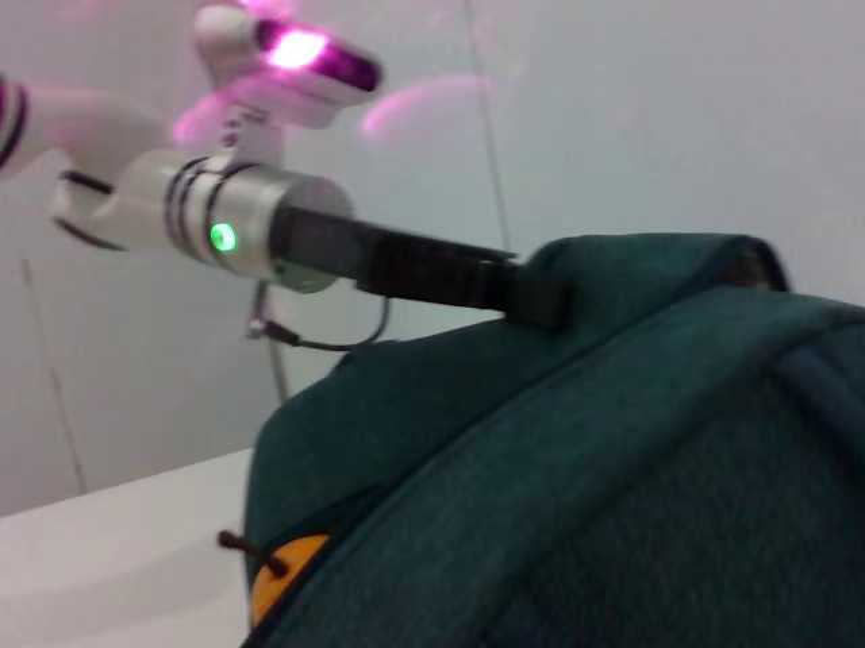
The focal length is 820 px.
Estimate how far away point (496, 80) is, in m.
0.689
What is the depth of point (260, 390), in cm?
132.9
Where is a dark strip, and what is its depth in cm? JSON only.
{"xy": [14, 141], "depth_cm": 42.9}
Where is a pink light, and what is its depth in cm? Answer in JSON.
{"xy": [299, 47], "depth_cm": 38.1}
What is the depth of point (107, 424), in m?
1.235
